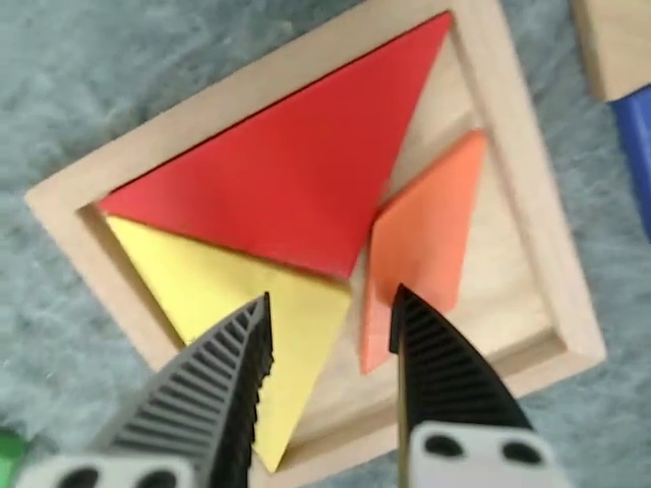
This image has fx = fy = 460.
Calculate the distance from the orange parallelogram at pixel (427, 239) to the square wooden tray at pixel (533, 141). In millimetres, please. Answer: 36 mm
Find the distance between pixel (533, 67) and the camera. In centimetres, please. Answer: 11.8 cm
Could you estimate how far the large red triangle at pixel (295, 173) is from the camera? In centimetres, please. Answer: 11.6 cm
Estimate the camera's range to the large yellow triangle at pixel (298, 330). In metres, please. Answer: 0.133 m
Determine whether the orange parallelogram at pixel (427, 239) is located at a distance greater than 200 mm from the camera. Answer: no
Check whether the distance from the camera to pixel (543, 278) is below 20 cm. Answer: yes
